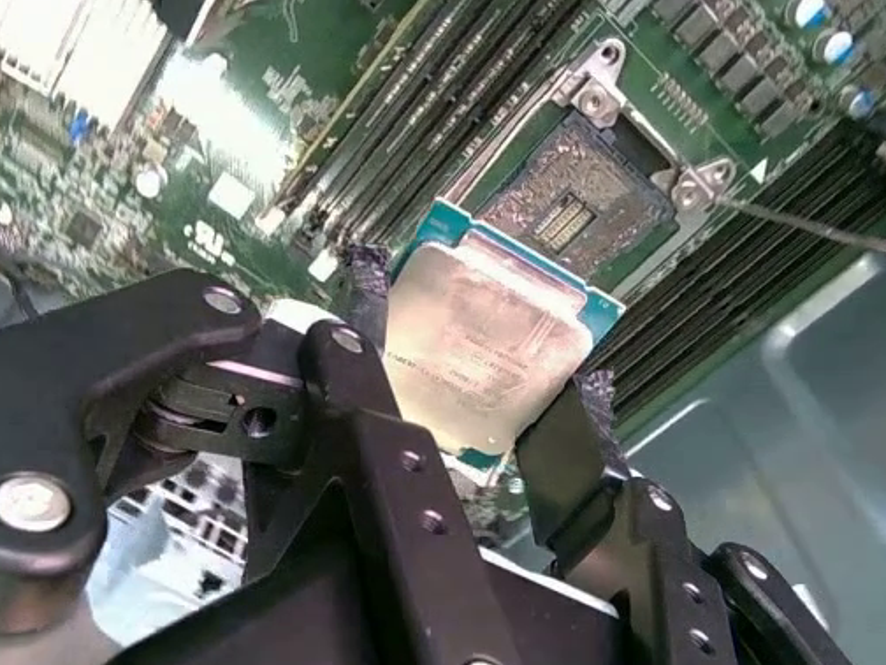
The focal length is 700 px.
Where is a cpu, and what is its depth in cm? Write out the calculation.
Pixel: (491, 322)
Opposite edges: (388, 286), (557, 392)
Size in the image = √((557 − 388)² + (392 − 286)²) = 199 px
Actual size ≈ 4.3 cm
Distance from the camera = focal length × actual size ÷ size in the image = 700 × 4.3 ÷ 199 = 15.1 cm
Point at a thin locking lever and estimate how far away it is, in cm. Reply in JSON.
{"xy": [813, 224], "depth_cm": 23.9}
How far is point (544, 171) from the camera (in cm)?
23.3
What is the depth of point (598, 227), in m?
0.244
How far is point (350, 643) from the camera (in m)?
0.068
